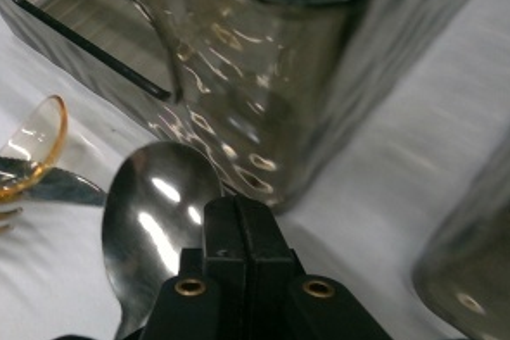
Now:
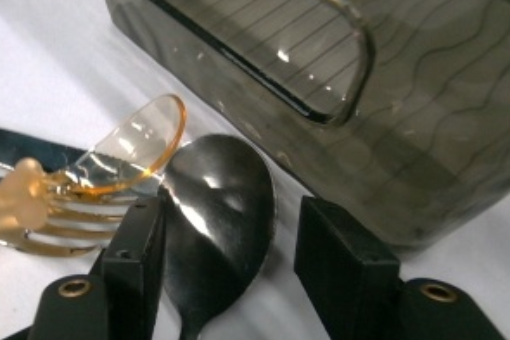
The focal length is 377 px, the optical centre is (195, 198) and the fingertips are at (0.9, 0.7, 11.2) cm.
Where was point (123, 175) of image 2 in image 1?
[26, 174]
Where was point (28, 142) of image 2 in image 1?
out of view
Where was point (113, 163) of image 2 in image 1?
[17, 165]
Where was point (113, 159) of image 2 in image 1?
[17, 161]
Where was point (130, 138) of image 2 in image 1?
[25, 143]
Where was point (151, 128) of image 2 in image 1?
[42, 132]
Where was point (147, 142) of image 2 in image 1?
[42, 144]
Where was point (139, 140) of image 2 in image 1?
[33, 144]
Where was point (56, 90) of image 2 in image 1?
out of view
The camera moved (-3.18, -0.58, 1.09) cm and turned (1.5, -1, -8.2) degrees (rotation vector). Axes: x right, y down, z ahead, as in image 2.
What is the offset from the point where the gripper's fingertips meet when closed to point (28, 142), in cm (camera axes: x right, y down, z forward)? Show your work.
Match in image 1: out of view, so can't triangulate
Estimated depth ≈ 13.0 cm
Right of the camera = (x − centre x) × depth ÷ focal length = (28 − 195) × 13.0 ÷ 377 = -5.8 cm
Down from the camera = (y − centre y) × depth ÷ focal length = (142 − 198) × 13.0 ÷ 377 = -1.9 cm
Offset = (right, down, depth) − fingertips = (-5.8, -1.9, 13.0) − (0.9, 0.7, 11.2) = (-6.7, -2.6, 1.8) cm
Would closing now pinch that exact spot? no
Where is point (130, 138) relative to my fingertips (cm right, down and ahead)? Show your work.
Match in image 1: (25, 143)
Lens distortion: small
Without the rotation = (25, 143) rotated by (-1.5, 1, 8.2) degrees = (42, 130)
Shift in x = 42 − 130 = -88 px
Pixels from centre = 42 − 195 = -153 px
Depth = (focal length × move right − pixels from centre × move ahead) ÷ shift = (377 × (-3.18) − (-153) × 1.09) ÷ (-88) = (-1198.86 − (-166.77)) ÷ (-88) = -1032.09 ÷ (-88) = 11.7 cm
Right of the camera = (x − centre x) × depth ÷ focal length = (130 − 195) × 11.7 ÷ 377 = -2.0 cm
Down from the camera = (y − centre y) × depth ÷ focal length = (138 − 198) × 11.7 ÷ 377 = -1.9 cm
Offset = (right, down, depth) − fingertips = (-2.0, -1.9, 11.7) − (0.9, 0.7, 11.2) = (-2.9, -2.6, 0.5) cm
Would closing now pinch that exact spot? no
